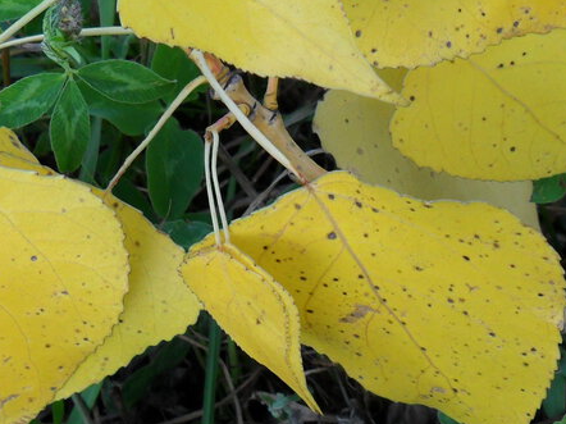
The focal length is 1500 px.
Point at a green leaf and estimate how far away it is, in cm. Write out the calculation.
Position in the image: (174, 169)
Opposite edges: (168, 219), (177, 122)
Span in the image = √((177 − 168)² + (219 − 122)²) = 97 px
Actual span ≈ 2.3 cm
Depth = focal length × actual span ÷ span in the image = 1500 × 2.3 ÷ 97 = 35.6 cm
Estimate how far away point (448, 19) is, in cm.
27.9
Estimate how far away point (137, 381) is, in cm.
36.8
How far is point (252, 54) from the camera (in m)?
0.253
